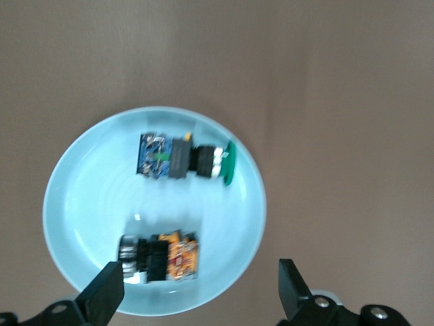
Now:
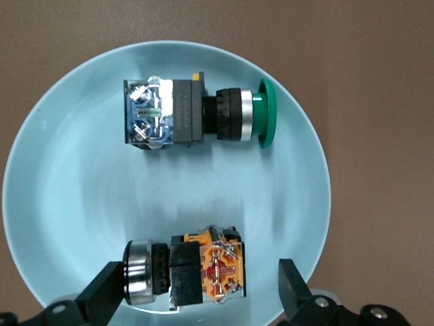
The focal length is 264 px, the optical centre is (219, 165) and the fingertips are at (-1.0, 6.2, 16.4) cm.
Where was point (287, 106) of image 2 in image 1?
[243, 162]
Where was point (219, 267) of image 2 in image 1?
[181, 258]
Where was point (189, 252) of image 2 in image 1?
[162, 247]
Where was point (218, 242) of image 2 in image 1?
[182, 242]
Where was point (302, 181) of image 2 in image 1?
[248, 208]
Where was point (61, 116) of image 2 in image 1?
[89, 146]
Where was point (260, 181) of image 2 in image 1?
[219, 204]
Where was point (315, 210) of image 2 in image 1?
[253, 228]
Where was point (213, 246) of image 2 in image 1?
[178, 244]
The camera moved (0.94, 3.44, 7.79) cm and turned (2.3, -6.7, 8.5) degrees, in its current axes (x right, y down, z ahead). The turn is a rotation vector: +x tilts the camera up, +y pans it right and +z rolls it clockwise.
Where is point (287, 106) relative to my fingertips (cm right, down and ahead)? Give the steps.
In image 1: (243, 162)
Lens distortion: small
Corrected for the turn = (243, 162) rotated by (-2.3, 6.7, -8.5) degrees = (275, 167)
Disparity in y = 167 - 106 = 61 px
Pixels from centre = 167 - 165 = 2 px
Depth = (focal length × move down - pixels from centre × move ahead) / disparity = (264 × 3.44 - 2 × 7.79) / 61 = (908.16 - 15.58) / 61 = 892.58 / 61 = 14.6 cm
Right of the camera = (x - centre x) × depth / focal length = (287 - 219) × 14.6 / 264 = 3.8 cm
Down from the camera = (y - centre y) × depth / focal length = (106 - 165) × 14.6 / 264 = -3.3 cm
Offset = (right, down, depth) - fingertips = (3.8, -3.3, 14.6) - (-1.0, 6.2, 16.4) = (4.8, -9.5, -1.8) cm
Between the fingers? no
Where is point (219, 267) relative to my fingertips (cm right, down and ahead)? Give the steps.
In image 1: (181, 258)
Lens distortion: small
Corrected for the turn = (181, 258) rotated by (-2.3, 6.7, -8.5) degrees = (227, 272)
Disparity in x = 227 - 219 = 8 px, too small to triangulate
Depth ≈ 14.7 cm
Right of the camera = (x - centre x) × depth / focal length = (219 - 219) × 14.7 / 264 = 0.0 cm
Down from the camera = (y - centre y) × depth / focal length = (267 - 165) × 14.7 / 264 = 5.7 cm
Offset = (right, down, depth) - fingertips = (0.0, 5.7, 14.7) - (-1.0, 6.2, 16.4) = (1.0, -0.5, -1.7) cm
Between the fingers? yes
